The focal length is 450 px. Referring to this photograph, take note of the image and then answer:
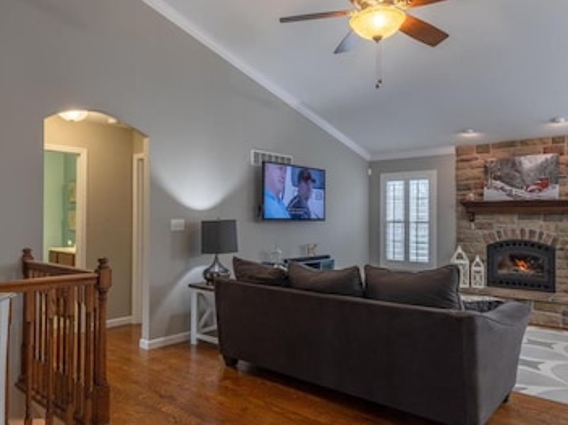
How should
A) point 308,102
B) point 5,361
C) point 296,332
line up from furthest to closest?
point 308,102, point 296,332, point 5,361

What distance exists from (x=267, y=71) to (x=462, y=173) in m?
3.45

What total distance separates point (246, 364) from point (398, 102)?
3.83 metres

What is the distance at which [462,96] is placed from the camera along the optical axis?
18.1ft

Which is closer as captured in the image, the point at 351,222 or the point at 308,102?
the point at 308,102

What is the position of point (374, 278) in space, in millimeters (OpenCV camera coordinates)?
(638, 465, 3190)

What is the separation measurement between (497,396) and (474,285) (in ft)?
13.5

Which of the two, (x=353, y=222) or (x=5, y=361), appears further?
(x=353, y=222)

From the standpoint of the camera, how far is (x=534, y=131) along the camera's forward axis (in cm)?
623

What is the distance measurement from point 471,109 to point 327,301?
12.5 ft

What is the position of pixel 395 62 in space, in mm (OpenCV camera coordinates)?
(1237, -1669, 5024)

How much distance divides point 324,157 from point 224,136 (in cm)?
205

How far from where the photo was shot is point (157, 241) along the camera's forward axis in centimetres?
475

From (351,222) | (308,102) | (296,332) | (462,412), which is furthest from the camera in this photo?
(351,222)

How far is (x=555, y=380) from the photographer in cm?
379

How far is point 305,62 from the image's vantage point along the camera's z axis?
5359 millimetres

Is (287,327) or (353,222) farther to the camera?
(353,222)

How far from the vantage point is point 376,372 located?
3.04 metres

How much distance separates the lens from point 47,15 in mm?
3933

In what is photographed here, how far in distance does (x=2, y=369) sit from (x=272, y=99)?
4666 mm

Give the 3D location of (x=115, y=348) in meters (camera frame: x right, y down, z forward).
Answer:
(-1.77, 1.43, 4.75)

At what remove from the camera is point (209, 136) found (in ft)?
17.4

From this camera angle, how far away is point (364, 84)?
5.71 m
